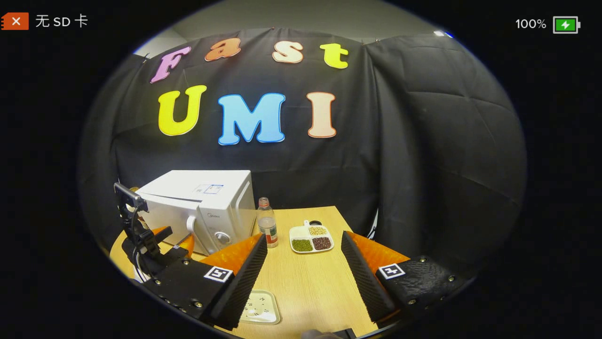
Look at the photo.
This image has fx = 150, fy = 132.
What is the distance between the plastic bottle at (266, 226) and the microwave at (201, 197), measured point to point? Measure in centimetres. 21.4
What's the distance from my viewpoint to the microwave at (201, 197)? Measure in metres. 0.333
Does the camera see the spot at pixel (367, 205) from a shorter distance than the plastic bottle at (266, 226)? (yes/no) no
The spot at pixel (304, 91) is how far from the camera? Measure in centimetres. 70.0
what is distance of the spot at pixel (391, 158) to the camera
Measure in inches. 25.3
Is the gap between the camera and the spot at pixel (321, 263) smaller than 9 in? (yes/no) no
